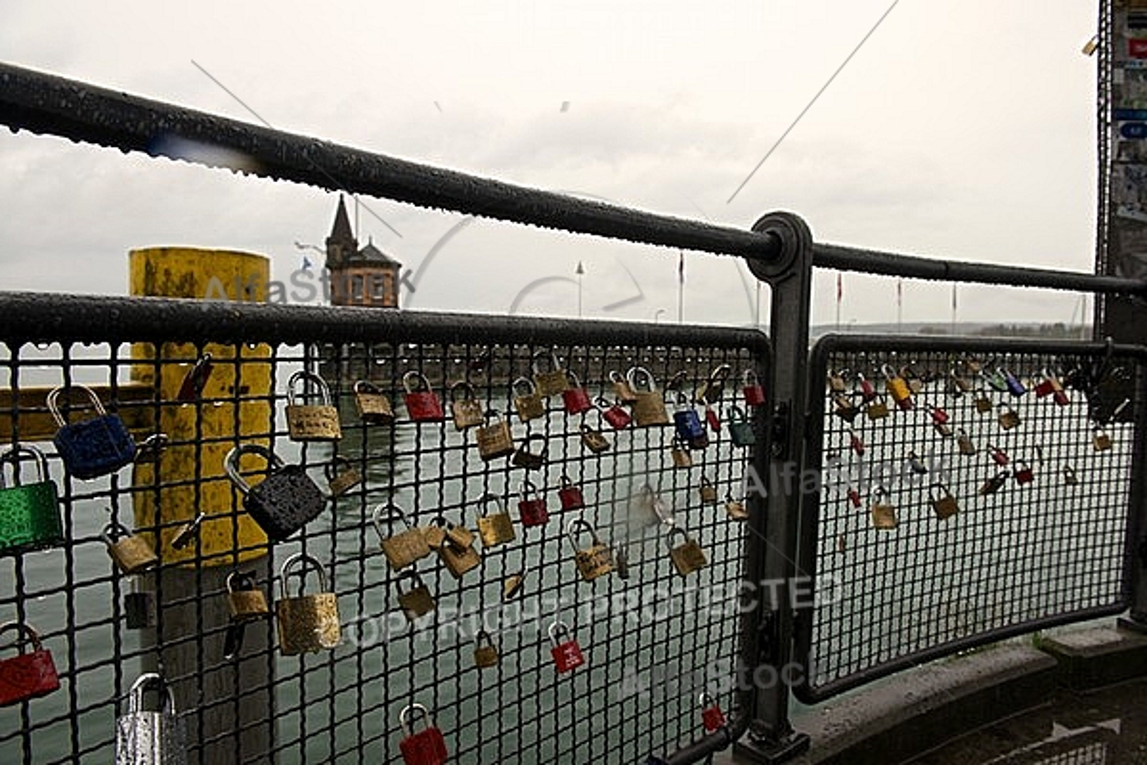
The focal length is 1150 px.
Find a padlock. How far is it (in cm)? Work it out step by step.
Pixel: (276, 494)
Edge pixels: (228, 452), (310, 521)
Apparent size = sqrt((310 - 228)^2 + (521 - 452)^2) = 107 px
Physical size: about 7.5 cm
Distance from the camera = focal length * physical size / apparent size = 1150 * 7.5 / 107 = 80.6 cm
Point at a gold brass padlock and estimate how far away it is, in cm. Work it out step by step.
Pixel: (306, 612)
Edge pixels: (301, 553), (310, 651)
Apparent size = sqrt((310 - 301)^2 + (651 - 553)^2) = 98 px
Physical size: about 7.1 cm
Distance from the camera = focal length * physical size / apparent size = 1150 * 7.1 / 98 = 83.3 cm
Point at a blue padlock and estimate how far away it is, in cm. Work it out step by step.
Pixel: (90, 438)
Edge pixels: (48, 394), (119, 467)
Apparent size = sqrt((119 - 48)^2 + (467 - 394)^2) = 102 px
Physical size: about 6.4 cm
Distance from the camera = focal length * physical size / apparent size = 1150 * 6.4 / 102 = 72.2 cm
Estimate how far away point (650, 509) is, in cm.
122.6
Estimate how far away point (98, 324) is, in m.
0.754
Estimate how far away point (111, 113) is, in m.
0.745
